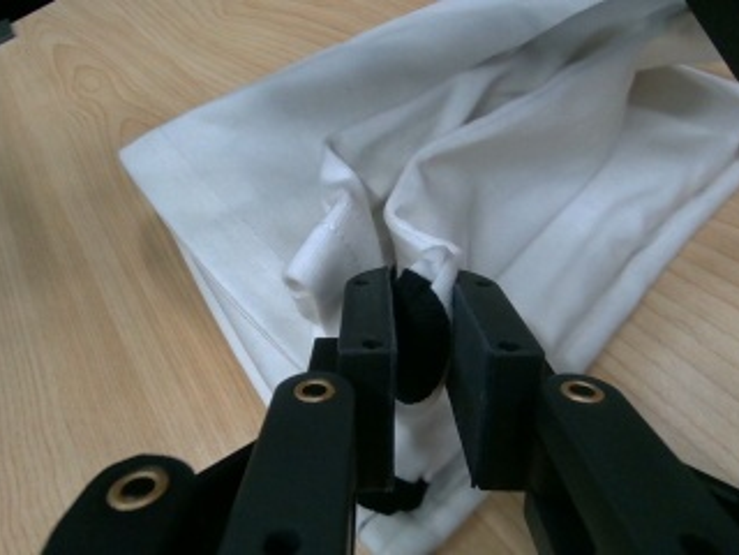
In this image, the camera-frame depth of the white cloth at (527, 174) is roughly 16.1 cm.
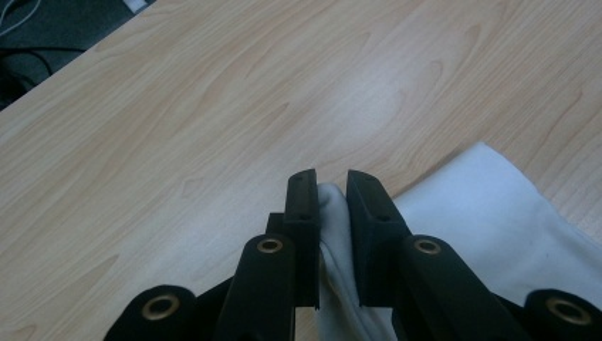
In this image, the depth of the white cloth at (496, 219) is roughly 19.8 cm.
